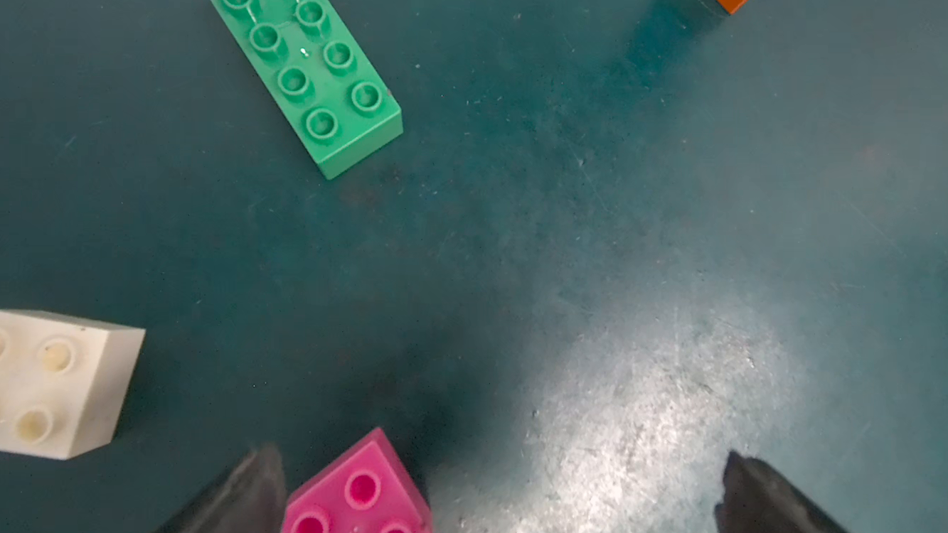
(1) Which way is the green brick seen at (318, 74), left or right of the gripper jaws?
Solution: Left.
(2) How far must I translate sideways so my jaws align with the pink brick seen at (355, 524)? A rough figure will do.
Solution: Left by 4 cm.
(3) How far does the hand need to go straight ahead to be even with the green brick seen at (318, 74)? A rough figure will do.
Solution: 9 cm.
(4) the depth at the pink brick seen at (355, 524)? A rough figure will do.
Solution: 13 cm.
